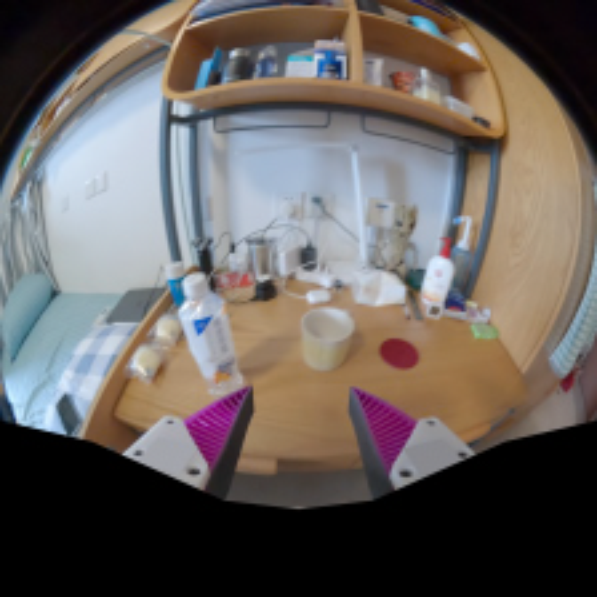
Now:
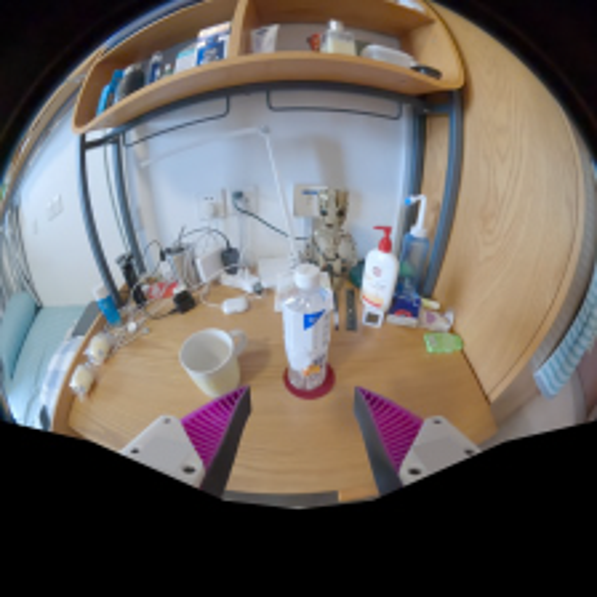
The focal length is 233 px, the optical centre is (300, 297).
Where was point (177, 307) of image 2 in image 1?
[258, 295]
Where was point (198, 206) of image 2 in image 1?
[277, 205]
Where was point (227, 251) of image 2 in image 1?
[307, 249]
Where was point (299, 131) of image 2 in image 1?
[373, 153]
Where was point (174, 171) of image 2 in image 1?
[256, 169]
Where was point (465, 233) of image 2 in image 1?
[498, 247]
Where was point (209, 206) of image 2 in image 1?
[288, 206]
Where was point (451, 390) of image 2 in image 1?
[494, 365]
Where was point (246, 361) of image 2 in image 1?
hidden
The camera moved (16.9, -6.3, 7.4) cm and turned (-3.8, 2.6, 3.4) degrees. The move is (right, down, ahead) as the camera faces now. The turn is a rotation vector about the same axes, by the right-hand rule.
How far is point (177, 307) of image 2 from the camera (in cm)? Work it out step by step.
Same point in image 1: (258, 295)
Lens distortion: too large to triangulate
Estimated depth ≈ 50.9 cm
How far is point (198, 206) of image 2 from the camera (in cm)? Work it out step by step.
Same point in image 1: (277, 205)
Lens distortion: too large to triangulate
Estimated depth ≈ 57.7 cm
